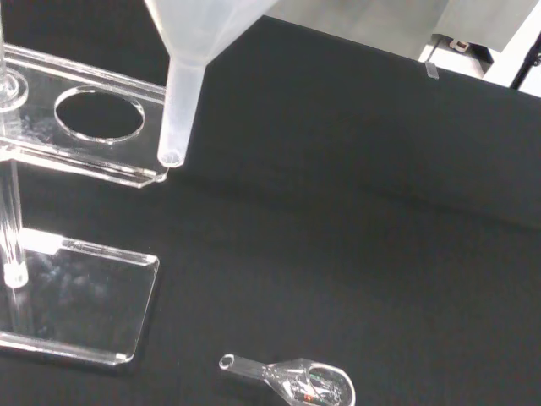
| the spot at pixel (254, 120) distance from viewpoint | 62.7 cm. |
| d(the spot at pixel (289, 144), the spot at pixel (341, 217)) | 11.9 cm. |
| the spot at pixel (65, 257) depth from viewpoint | 42.8 cm. |
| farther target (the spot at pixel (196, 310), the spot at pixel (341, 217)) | The spot at pixel (341, 217). |
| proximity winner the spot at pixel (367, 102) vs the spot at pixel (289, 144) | The spot at pixel (289, 144). |
